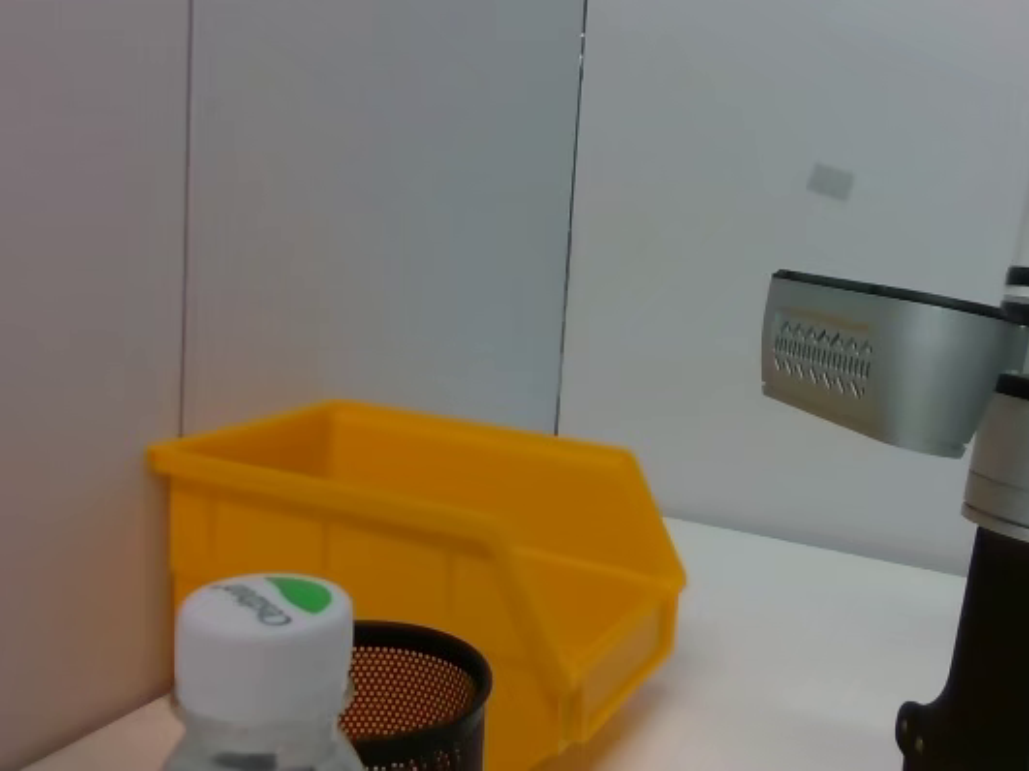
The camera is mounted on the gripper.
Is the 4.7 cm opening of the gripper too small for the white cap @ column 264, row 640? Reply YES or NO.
NO
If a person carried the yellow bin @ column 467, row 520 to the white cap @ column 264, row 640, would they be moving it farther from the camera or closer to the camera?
Closer
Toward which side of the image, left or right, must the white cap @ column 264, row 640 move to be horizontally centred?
Right
